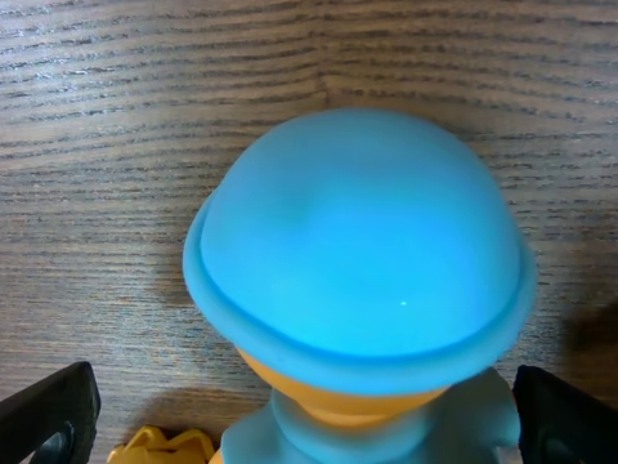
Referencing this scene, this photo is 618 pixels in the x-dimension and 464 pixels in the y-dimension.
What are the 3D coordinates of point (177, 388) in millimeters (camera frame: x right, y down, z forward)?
(-39, 46, 122)

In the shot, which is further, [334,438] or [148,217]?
[148,217]

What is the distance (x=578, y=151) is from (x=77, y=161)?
11.1cm

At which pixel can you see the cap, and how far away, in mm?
(358, 303), 52 mm

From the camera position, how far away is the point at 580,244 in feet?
0.307

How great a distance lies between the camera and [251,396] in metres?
0.120

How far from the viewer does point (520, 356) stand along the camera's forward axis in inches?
4.18

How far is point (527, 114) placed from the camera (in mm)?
84

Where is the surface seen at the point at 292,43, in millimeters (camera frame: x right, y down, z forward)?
(-3, -38, 84)

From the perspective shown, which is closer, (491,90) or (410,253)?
(410,253)

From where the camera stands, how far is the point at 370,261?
52mm

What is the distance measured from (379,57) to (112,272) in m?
0.084

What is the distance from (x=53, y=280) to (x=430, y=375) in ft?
0.337

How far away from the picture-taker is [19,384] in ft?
0.419

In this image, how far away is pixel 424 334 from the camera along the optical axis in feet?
0.172

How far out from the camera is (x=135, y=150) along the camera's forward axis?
0.313ft

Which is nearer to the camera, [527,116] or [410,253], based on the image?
[410,253]

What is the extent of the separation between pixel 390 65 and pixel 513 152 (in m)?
0.032
